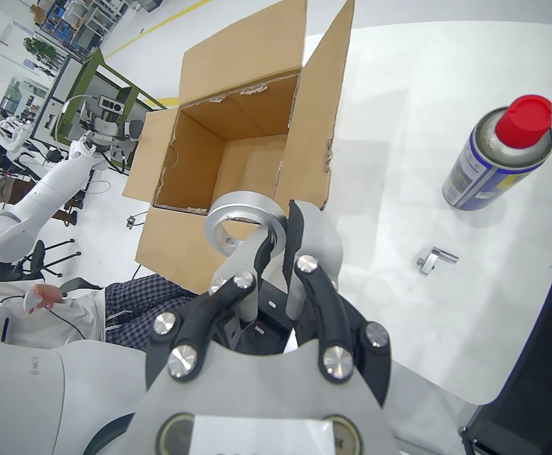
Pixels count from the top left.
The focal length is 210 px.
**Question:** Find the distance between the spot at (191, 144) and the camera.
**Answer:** ~49.0 centimeters

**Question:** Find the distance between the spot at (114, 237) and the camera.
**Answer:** ~205.2 centimeters

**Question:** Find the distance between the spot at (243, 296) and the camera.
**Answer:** ~7.9 centimeters

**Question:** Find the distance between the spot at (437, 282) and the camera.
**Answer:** ~28.4 centimeters

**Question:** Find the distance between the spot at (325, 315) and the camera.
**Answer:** ~6.7 centimeters

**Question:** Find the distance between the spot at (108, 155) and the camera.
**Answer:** ~57.9 centimeters

